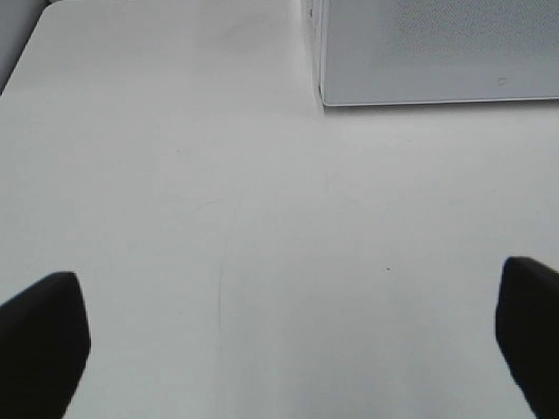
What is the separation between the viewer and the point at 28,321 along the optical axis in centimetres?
9.8

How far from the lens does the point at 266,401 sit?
14.16 inches

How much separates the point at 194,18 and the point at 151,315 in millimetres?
417

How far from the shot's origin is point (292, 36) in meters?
0.633

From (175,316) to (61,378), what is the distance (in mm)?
296

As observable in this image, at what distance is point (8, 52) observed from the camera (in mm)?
614

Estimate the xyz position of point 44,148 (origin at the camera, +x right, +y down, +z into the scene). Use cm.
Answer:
(-23.1, -6.0, 52.3)

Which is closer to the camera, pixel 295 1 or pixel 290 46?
pixel 290 46

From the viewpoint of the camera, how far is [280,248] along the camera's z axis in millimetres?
438

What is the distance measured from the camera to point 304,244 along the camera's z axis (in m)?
0.439

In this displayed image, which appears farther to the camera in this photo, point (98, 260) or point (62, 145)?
point (62, 145)

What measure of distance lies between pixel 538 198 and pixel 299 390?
0.273 m

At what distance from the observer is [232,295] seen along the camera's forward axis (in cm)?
41.1

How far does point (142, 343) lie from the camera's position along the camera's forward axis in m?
0.390

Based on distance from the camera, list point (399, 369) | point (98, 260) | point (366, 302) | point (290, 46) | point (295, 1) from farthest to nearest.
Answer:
1. point (295, 1)
2. point (290, 46)
3. point (98, 260)
4. point (366, 302)
5. point (399, 369)

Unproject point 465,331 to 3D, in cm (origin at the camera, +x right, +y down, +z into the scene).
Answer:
(13.7, 9.0, 38.6)

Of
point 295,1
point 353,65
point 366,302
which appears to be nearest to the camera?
point 366,302

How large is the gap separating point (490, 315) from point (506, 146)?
7.47 inches

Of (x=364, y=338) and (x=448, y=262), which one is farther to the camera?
(x=448, y=262)

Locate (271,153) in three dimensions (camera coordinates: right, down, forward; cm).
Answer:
(-0.8, -5.4, 50.8)

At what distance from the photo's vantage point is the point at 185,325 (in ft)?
1.304

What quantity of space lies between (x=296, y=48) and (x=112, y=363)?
0.409 metres
